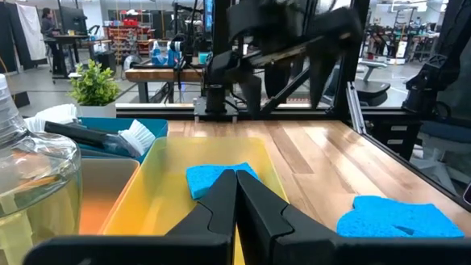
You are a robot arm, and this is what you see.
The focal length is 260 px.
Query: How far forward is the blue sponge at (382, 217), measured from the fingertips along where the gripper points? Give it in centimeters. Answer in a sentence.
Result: Along where the gripper points, the separation between its tips and the blue sponge at (382, 217) is 20.0 cm.
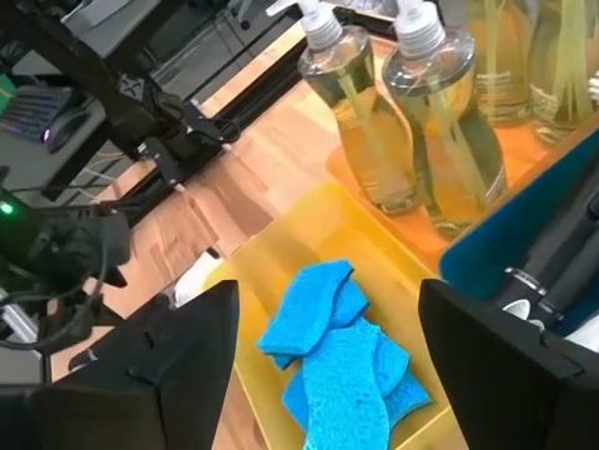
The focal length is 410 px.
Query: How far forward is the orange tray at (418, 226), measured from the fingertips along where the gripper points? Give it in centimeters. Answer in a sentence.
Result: Along where the gripper points, the separation between its tips and the orange tray at (418, 226) is 30.3 cm.
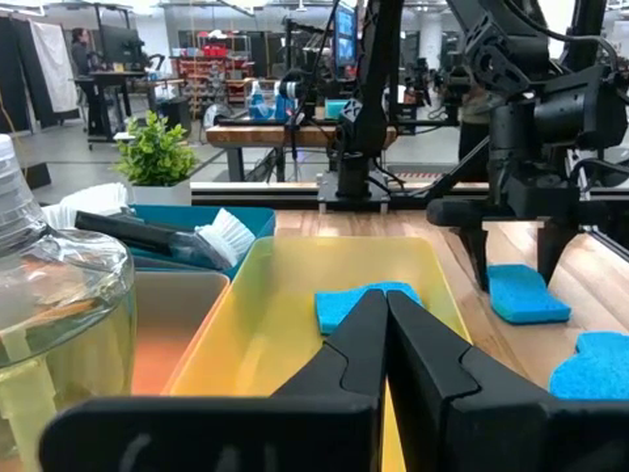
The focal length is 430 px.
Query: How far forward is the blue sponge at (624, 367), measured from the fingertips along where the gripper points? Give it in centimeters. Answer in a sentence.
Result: Along where the gripper points, the separation between its tips and the blue sponge at (624, 367) is 20.0 cm.
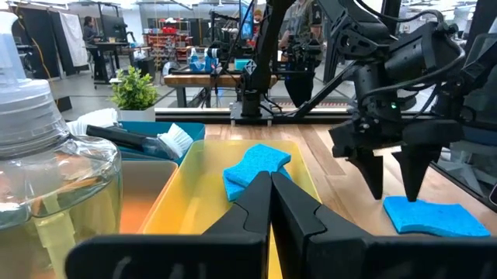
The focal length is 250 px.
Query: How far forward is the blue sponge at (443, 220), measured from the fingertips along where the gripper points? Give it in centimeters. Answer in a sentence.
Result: Along where the gripper points, the separation between its tips and the blue sponge at (443, 220) is 19.4 cm.
